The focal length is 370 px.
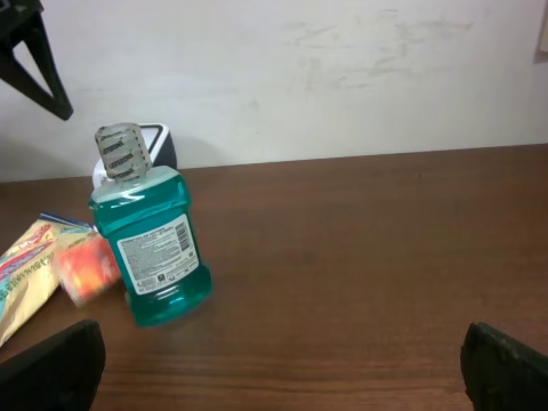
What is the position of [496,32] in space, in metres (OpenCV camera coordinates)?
(0.314, -0.244, 0.511)

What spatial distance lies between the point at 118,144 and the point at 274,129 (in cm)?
37.3

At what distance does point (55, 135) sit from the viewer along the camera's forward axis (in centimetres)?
64.2

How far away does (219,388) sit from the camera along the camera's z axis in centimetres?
27.4

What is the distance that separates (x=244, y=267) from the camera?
396 mm

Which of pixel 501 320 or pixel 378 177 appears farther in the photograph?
pixel 378 177

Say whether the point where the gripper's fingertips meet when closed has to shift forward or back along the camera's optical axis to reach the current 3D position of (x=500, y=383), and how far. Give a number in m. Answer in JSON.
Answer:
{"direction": "back", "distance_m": 0.017}

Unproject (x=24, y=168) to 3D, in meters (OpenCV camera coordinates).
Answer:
(-0.455, -0.068, 0.679)

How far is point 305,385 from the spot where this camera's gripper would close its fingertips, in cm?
19.9

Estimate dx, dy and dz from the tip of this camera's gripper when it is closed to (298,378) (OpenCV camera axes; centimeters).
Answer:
(1.7, 9.4, 17.9)

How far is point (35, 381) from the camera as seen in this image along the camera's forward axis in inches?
2.80

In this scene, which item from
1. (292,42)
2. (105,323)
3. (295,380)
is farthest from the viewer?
(292,42)

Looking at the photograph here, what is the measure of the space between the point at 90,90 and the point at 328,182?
16.00 inches

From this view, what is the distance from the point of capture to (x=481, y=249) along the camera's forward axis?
37.6 centimetres

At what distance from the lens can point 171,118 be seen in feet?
2.001

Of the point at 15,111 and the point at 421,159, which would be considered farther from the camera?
the point at 15,111

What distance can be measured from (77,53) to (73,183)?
8.62 inches

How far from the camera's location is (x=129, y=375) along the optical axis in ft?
0.965

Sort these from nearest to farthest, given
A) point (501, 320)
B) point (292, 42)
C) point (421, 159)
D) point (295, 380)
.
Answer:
point (295, 380), point (501, 320), point (292, 42), point (421, 159)

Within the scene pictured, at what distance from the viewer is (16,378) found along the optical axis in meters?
0.066

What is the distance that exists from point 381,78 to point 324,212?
0.238 meters

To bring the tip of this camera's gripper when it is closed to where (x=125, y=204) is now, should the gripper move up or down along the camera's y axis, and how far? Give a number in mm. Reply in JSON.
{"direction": "up", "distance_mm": 35}

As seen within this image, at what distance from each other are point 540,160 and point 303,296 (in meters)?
0.439

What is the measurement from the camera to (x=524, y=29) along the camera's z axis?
507mm

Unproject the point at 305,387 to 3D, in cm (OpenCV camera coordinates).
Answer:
(2.3, 13.2, 26.7)

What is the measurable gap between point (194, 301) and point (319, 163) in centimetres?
34.2

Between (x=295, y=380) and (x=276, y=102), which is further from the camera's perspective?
(x=276, y=102)
